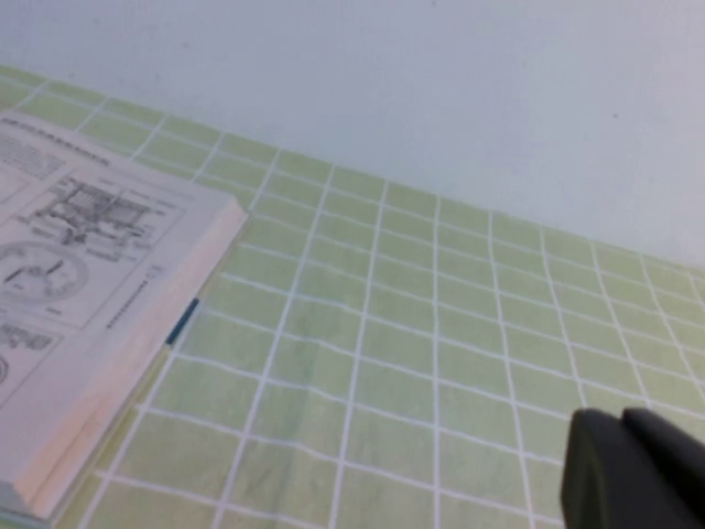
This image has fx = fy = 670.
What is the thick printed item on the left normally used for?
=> It is normally used for reading and looking up information.
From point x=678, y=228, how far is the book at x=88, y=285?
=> 0.500 m.
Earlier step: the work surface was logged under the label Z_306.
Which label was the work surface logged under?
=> The work surface was logged under the label Z_306.
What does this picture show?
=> A thick stack of printed pages with diagrams lies on a green surface with a white grid, in front of a pale wall, with a dark object at the lower right corner.
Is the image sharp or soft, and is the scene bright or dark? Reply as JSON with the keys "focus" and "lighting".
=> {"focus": "soft", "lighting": "bright"}
